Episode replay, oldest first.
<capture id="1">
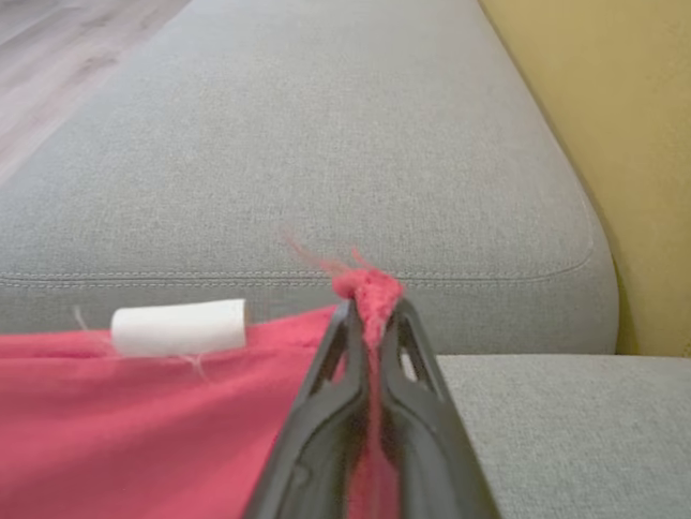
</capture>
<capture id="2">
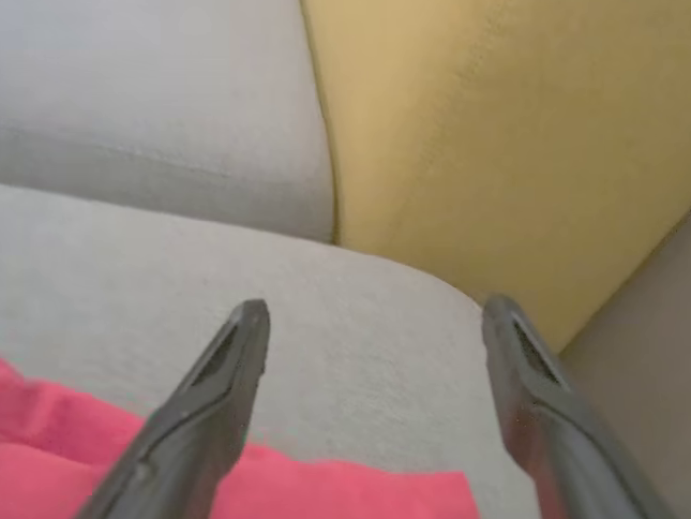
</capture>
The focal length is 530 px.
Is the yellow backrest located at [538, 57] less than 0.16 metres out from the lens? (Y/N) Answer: N.
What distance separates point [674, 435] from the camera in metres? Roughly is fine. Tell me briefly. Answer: The picture puts point [674, 435] at a depth of 0.51 metres.
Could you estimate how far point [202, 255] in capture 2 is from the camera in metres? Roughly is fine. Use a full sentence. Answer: Looking through the camera, point [202, 255] in capture 2 is about 0.32 metres away.
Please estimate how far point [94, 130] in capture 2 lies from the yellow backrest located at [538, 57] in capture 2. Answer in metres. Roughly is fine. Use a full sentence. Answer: The 3D distance between point [94, 130] in capture 2 and the yellow backrest located at [538, 57] in capture 2 comes to 0.35 metres.
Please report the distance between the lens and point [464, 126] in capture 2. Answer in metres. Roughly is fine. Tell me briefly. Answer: The depth at point [464, 126] in capture 2 is 0.42 metres.
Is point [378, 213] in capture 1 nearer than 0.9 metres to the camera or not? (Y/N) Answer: Y.
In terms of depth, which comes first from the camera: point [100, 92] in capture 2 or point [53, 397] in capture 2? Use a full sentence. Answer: Of point [100, 92] in capture 2 and point [53, 397] in capture 2, the camera is closer to point [53, 397] in capture 2.
